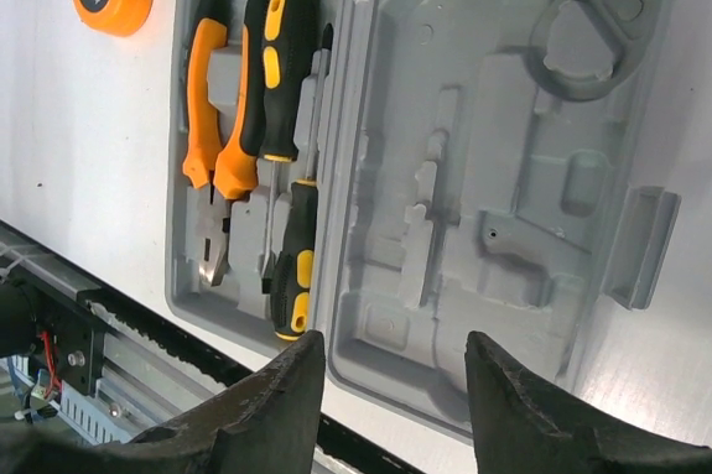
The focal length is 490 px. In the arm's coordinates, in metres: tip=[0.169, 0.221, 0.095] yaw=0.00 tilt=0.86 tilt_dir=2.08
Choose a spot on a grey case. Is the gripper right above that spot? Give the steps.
Grey case: at (479, 207)
Going straight down, the gripper lands at: (476, 299)
Gap right in the image: about 0.000 m
Gap up in the image: about 0.039 m
Image right, in the arm's axes = (cos(yaw), sin(yaw)) = (cos(0.00), sin(0.00)) = (1.000, 0.000)
Image up, in the arm's axes = (-sin(yaw), cos(yaw)) = (0.000, 1.000)
Move = gap right * image right + gap up * image up = 0.000 * (1.000, 0.000) + 0.039 * (0.000, 1.000) = (0.000, 0.039) m
New position = tip + move = (0.169, 0.221) + (0.000, 0.039) = (0.169, 0.260) m
Length of the move = sqrt(0.000^2 + 0.039^2) = 0.039 m
Lined up (within 0.02 m)? 0.039 >= 0.02, so no
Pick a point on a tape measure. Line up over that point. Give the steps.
Tape measure: at (117, 11)
Going straight down, the gripper lands at: (476, 299)
Gap right in the image: about -0.243 m
Gap up in the image: about 0.160 m
Image right, in the arm's axes = (cos(yaw), sin(yaw)) = (cos(0.00), sin(0.00)) = (1.000, 0.000)
Image up, in the arm's axes = (-sin(yaw), cos(yaw)) = (0.000, 1.000)
Move = gap right * image right + gap up * image up = -0.243 * (1.000, 0.000) + 0.160 * (0.000, 1.000) = (-0.243, 0.160) m
New position = tip + move = (0.169, 0.221) + (-0.243, 0.160) = (-0.074, 0.381) m
Length of the move = sqrt((-0.243)^2 + 0.160^2) = 0.291 m
Lined up before the move (within 0.02 m)? 0.291 >= 0.02, so no
